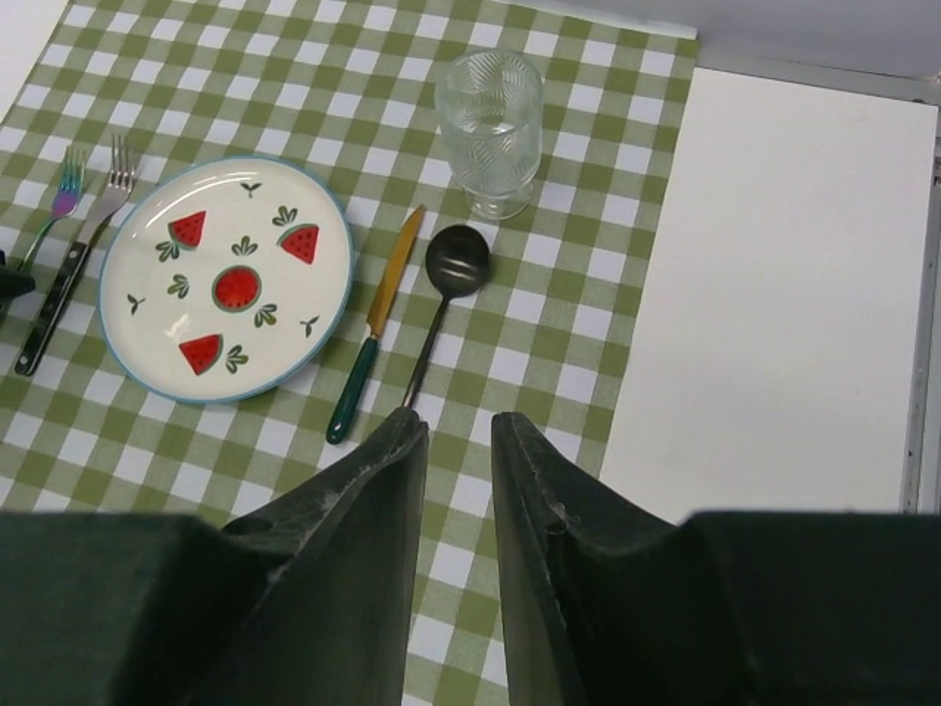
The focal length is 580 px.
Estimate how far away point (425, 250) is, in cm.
43.7
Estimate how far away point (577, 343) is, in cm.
42.1
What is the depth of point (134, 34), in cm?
54.6
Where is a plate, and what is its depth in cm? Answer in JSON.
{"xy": [227, 275], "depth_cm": 45.6}
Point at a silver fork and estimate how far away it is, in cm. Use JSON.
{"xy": [122, 175], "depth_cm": 50.1}
